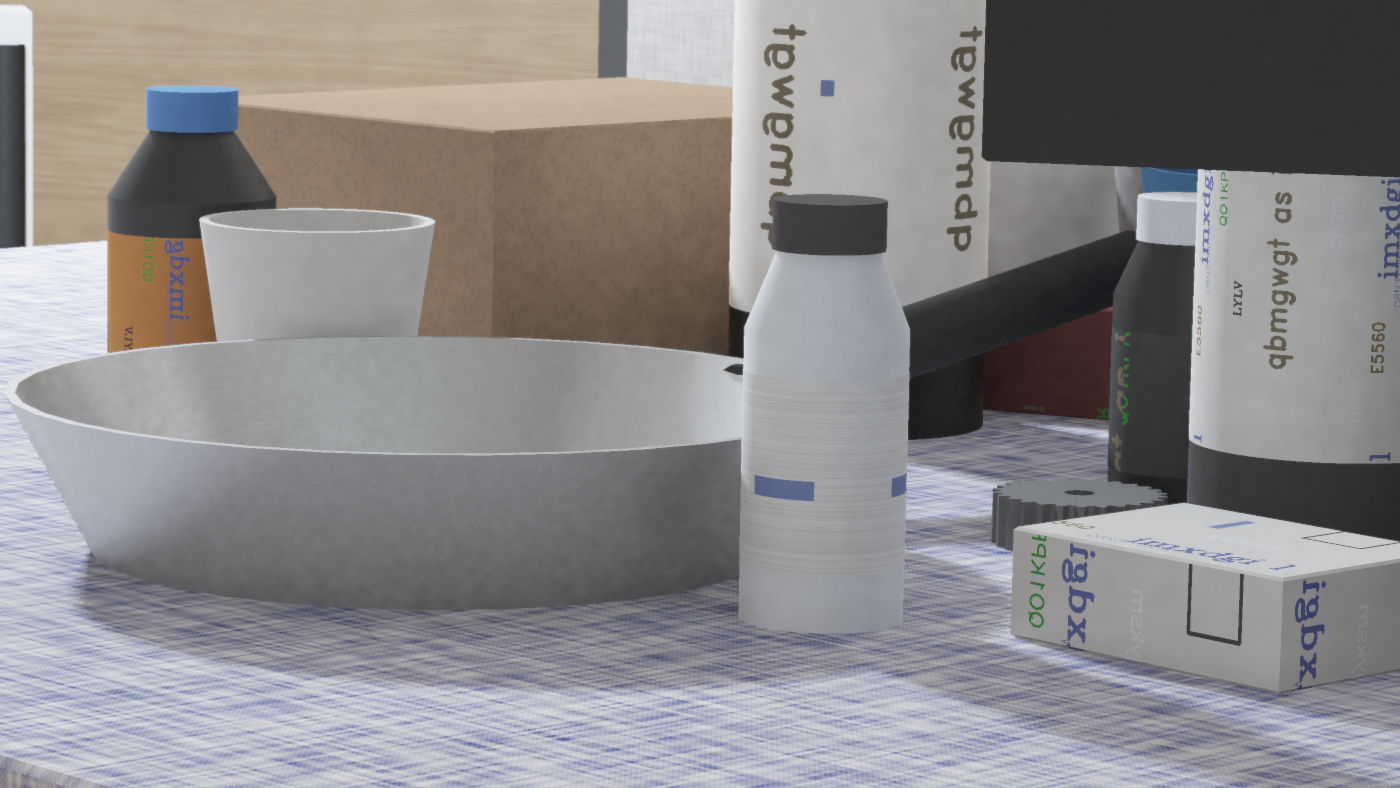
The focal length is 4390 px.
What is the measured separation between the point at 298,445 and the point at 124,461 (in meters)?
0.179

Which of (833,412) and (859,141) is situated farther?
(859,141)

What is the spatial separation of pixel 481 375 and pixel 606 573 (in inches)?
7.97

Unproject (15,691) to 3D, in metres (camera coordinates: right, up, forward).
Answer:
(-0.163, -0.071, 1.045)

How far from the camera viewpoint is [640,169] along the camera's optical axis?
5.113ft

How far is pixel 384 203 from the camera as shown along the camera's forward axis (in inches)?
61.07

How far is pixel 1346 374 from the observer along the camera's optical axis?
117.1 cm

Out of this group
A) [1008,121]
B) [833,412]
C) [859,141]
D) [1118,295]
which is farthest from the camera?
[859,141]

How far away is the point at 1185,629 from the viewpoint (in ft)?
3.575

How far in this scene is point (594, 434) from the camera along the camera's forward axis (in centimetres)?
133.9

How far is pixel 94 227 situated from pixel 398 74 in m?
0.399

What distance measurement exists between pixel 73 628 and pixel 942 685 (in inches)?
8.87

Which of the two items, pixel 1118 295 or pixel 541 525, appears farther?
pixel 1118 295

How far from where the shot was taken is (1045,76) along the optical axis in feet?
3.177

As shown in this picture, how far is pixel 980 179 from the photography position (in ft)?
4.848

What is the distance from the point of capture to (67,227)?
4.674m

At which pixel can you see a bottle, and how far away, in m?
[825,425], 1.127 m

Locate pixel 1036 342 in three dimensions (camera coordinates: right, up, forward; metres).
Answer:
(0.117, 0.018, 1.529)

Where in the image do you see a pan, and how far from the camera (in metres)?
(450,500), 1.135 metres
